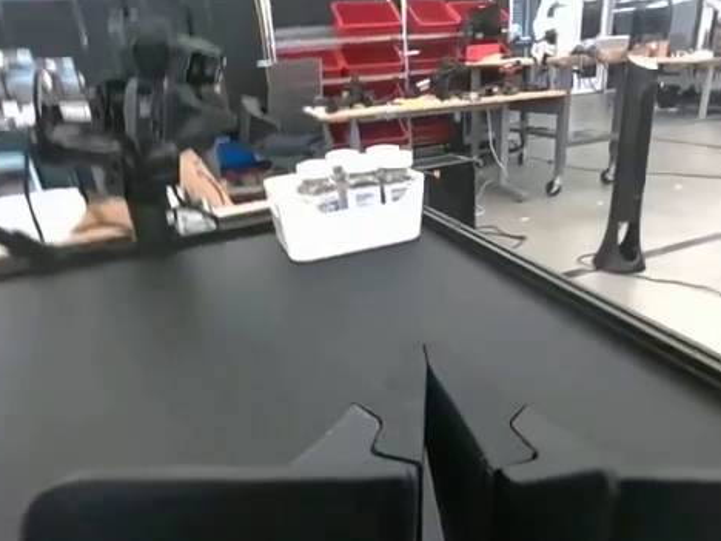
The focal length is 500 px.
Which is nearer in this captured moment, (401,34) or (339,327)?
(339,327)

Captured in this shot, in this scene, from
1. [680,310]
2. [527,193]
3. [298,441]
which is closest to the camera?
[298,441]

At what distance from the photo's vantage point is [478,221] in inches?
137.76

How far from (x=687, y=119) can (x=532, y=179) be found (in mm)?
2679

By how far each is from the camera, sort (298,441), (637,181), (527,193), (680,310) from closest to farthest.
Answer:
(298,441) < (680,310) < (637,181) < (527,193)

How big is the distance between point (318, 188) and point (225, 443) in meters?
0.361

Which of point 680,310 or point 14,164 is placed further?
point 14,164

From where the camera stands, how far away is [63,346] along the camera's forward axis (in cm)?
48.0

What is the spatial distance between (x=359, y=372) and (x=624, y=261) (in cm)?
252.4

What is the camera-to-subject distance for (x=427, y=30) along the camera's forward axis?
147.77 inches

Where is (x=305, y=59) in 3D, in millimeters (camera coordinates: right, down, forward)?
(-373, -1451, 3472)

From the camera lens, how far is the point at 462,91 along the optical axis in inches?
153.41

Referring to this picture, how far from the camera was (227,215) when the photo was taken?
80.5cm

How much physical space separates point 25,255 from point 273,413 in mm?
498

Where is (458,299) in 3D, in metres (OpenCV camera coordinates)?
(0.098, 0.029, 0.497)

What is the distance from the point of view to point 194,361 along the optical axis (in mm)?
433

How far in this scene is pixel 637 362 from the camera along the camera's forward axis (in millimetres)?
373

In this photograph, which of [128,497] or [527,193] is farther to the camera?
[527,193]

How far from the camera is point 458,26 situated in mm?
3812

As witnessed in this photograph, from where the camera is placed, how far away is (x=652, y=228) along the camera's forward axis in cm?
302.7

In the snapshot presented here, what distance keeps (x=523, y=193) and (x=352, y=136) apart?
1.443m

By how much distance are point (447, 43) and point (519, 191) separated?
1283mm

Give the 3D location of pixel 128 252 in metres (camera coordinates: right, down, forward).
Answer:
(-0.323, -0.026, 0.710)
